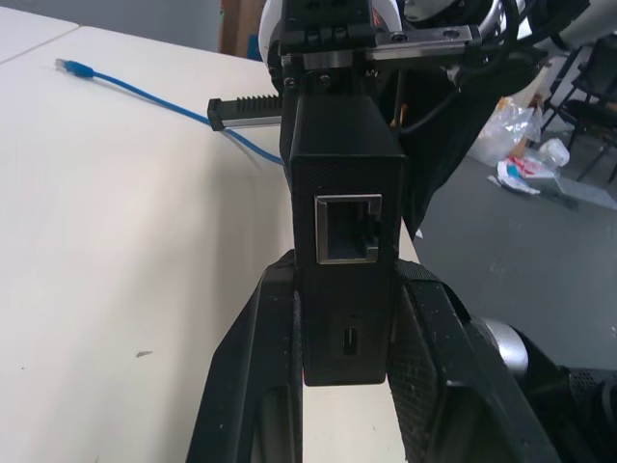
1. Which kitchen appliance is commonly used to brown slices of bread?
A toaster
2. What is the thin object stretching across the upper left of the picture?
A blue network cable
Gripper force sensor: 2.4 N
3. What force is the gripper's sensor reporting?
The gripper's force sensor is reporting 2.4 N.
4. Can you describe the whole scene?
A black gripper is holding a black block with a metal-framed socket above a white table. A blue cable lies on the table, and other robot parts are visible at the top. On the right, the grey floor has some plastic bags and other clutter on it.
5. How much extra depth does pixel (x=188, y=375) have over pixel (x=284, y=263)? A rough figure will do. Tell me briefly.
By about 9 centimetres.
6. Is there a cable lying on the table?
Yes, a cable is lying on the table.
